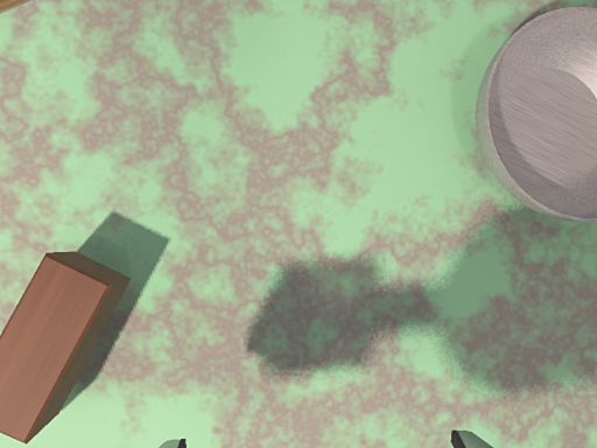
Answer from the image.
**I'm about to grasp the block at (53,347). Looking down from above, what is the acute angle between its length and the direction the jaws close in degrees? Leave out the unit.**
62

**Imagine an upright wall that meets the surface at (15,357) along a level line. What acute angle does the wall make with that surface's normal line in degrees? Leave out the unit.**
0

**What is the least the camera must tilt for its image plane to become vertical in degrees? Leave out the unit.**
82

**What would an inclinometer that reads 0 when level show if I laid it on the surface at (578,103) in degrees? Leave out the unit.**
0

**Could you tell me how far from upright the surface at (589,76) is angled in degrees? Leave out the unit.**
58

